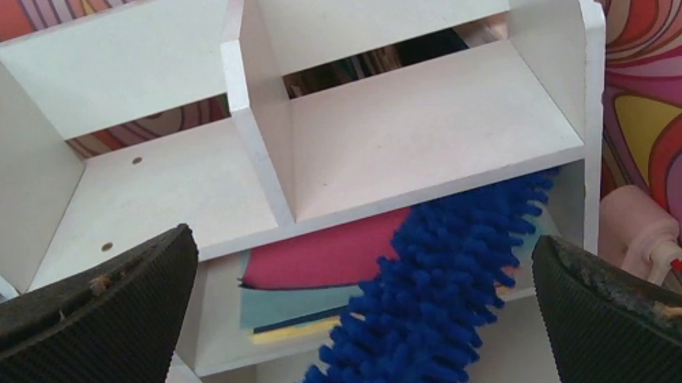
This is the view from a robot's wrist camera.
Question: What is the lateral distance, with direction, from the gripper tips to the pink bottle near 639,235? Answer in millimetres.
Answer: right: 248 millimetres

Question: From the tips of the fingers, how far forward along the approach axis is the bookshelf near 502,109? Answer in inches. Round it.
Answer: about 7 inches

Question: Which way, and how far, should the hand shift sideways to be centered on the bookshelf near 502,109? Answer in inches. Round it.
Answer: right: 4 inches

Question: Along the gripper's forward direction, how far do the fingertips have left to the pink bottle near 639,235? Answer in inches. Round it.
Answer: about 8 inches

